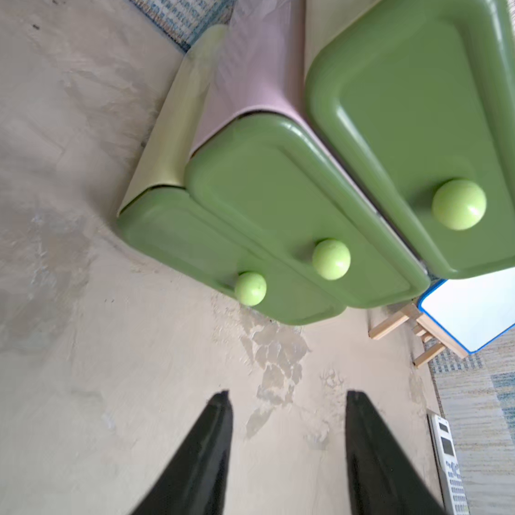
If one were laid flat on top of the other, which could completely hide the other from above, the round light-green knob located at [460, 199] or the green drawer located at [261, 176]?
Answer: The green drawer.
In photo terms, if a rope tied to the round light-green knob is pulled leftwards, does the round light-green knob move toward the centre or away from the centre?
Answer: Toward the centre.
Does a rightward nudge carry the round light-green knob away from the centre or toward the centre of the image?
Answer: Away from the centre.
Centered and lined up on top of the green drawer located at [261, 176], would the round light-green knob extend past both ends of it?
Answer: No.
